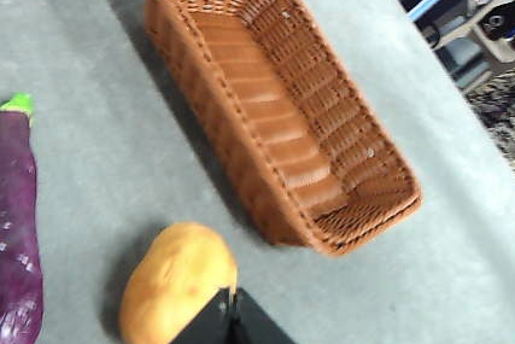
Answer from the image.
To reach where the brown wicker basket seen at (322, 180) sits, must the purple eggplant move closer to the camera or farther from the camera?
A) closer B) farther
B
Is the brown wicker basket seen at (322, 180) to the right or left of the gripper in the image?
A) right B) left
A
What is the depth of the potato relative to the brown wicker basket seen at (322, 180), as seen from the camera: farther or closer?
A) farther B) closer
B
Hey, can you tell whether the gripper is left or right of the potato in this picture?
A) left B) right
B
Which way, left or right, should the purple eggplant be dragged across the image to reach the brown wicker basket seen at (322, 180)?
A) left B) right
B
